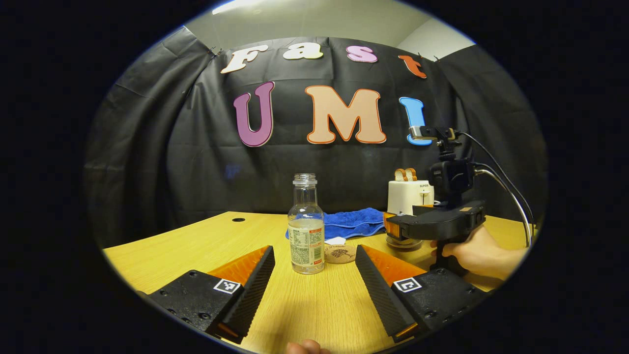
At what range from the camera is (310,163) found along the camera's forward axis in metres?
0.659

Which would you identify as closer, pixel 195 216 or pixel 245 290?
pixel 245 290

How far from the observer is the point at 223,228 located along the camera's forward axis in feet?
1.556

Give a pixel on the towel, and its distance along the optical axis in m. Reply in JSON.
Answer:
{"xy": [351, 222], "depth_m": 0.474}

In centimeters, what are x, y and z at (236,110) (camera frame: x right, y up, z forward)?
(-38.2, 39.1, 64.1)

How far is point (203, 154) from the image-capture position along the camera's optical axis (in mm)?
648

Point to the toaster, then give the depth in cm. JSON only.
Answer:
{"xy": [405, 194], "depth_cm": 44.8}

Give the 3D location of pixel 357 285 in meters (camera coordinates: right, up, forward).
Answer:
(0.071, -0.196, 0.196)

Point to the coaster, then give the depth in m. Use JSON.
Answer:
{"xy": [340, 254], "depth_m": 0.312}

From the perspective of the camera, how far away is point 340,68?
0.600 meters

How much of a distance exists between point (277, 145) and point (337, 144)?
0.848ft

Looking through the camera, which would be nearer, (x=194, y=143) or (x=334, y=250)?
(x=334, y=250)

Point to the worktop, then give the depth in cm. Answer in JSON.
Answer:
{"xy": [196, 241], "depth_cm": 33.7}

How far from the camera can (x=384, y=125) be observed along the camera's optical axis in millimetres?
611

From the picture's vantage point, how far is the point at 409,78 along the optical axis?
589 millimetres

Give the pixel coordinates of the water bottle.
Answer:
(306,226)

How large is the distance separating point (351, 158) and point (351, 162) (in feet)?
0.062

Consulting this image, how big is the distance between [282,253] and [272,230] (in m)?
0.174

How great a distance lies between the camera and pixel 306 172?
66.6cm

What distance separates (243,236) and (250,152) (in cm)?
43.0

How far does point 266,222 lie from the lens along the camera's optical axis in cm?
58.1

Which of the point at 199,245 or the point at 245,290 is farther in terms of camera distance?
the point at 199,245
